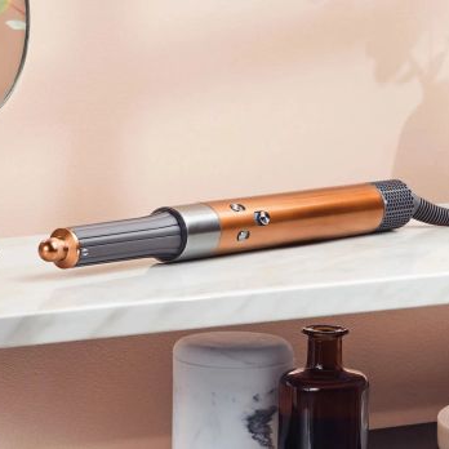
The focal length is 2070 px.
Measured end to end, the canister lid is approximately 0.15 m.
